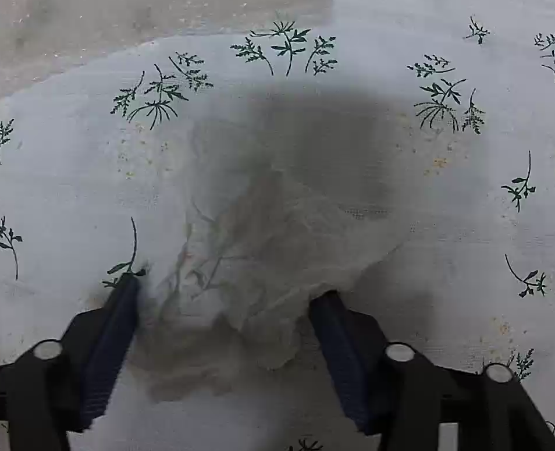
The real-world distance between point (327, 337) and point (266, 114) is approximately 88 millimetres.
The depth offset of point (442, 241) relative to point (327, 337) is 31 millimetres.
The distance between the lens and point (85, 99) is 140 millimetres.
Point (266, 114) is at a depth of 140 millimetres.
The z-distance from the camera to point (273, 180) is 134 millimetres.
Measured from the camera, point (327, 151) is 138 millimetres away.
Looking through the camera, point (246, 130) is about 138 millimetres away.
